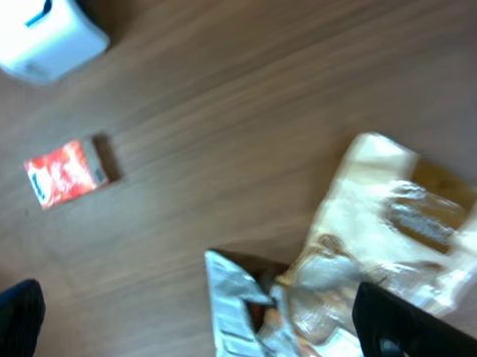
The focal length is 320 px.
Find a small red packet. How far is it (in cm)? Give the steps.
Position in the image: (59, 172)
Opposite edges: (33, 188), (97, 159)
Span in the image = sqrt((97 - 33)^2 + (188 - 159)^2) = 70 px
True span: about 7.4 cm
Distance from the camera = focal length * true span / span in the image = 320 * 7.4 / 70 = 33.8 cm
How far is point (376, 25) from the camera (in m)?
0.262
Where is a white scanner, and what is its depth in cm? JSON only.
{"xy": [41, 38], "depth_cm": 26.3}
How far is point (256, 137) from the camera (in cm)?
29.9
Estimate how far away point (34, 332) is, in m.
0.091
